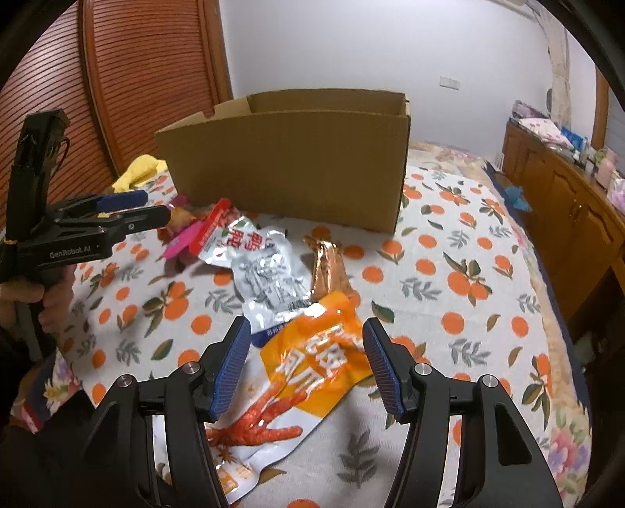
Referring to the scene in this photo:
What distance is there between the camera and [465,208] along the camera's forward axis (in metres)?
0.266

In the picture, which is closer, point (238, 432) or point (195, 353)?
point (238, 432)

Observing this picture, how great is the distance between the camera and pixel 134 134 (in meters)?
0.682

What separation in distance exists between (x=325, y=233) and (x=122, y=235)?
0.627ft

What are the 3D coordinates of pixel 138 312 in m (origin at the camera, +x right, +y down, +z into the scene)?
(-0.165, 0.052, 0.191)

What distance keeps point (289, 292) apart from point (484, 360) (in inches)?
6.42

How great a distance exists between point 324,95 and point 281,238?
0.979 feet

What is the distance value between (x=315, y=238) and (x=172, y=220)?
164 mm

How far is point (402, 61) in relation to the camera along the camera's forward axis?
1307 millimetres

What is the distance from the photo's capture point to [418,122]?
1.642 metres

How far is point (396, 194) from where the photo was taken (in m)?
0.204

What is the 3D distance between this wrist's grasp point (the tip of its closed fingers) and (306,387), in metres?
0.040

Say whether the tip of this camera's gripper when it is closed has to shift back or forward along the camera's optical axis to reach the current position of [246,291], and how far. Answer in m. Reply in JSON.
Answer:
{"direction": "forward", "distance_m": 0.059}

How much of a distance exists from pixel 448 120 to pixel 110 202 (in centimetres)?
223.8

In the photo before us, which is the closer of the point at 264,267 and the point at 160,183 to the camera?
the point at 264,267

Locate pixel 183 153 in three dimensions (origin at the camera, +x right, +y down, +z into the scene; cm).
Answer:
(-15.4, -13.2, 25.2)

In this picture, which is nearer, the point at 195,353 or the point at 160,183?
the point at 195,353

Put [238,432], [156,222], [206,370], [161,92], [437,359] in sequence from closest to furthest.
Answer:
[206,370] < [238,432] < [437,359] < [156,222] < [161,92]

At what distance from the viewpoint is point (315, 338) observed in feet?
0.489

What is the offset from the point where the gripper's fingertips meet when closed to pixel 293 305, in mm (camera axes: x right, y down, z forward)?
(-11, -2, 48)

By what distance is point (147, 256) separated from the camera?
250mm

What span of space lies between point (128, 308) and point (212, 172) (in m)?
0.182

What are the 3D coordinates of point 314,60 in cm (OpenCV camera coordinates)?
(6.7, -165.2, 149.8)

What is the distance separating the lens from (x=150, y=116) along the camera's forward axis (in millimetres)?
722

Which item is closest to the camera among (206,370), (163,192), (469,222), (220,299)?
(206,370)

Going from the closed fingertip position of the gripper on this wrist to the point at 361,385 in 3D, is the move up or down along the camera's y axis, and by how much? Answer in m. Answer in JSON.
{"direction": "down", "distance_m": 0.045}

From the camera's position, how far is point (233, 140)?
21.7 cm
